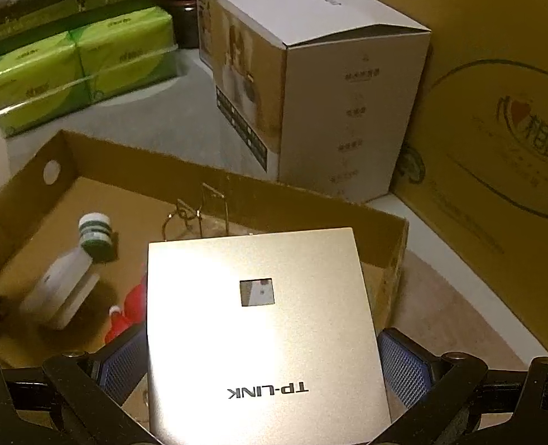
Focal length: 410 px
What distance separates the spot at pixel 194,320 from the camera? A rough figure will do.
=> Approx. 0.13 m.
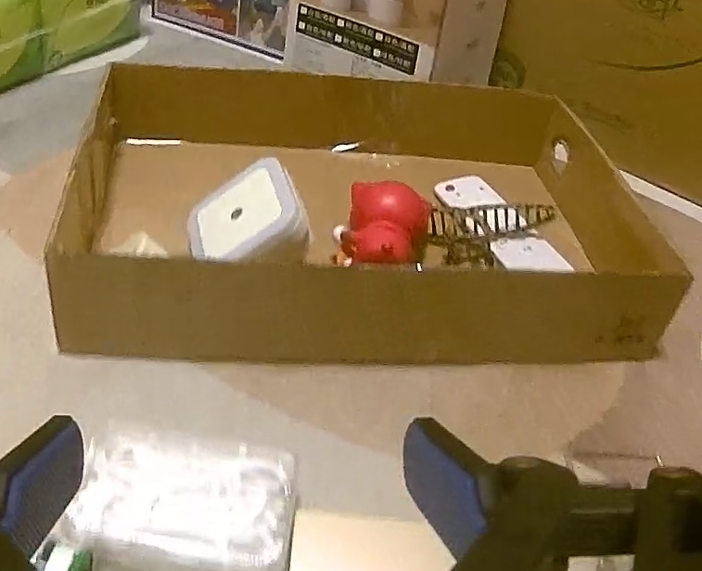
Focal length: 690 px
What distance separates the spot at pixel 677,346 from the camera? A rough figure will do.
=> Approx. 0.40 m.
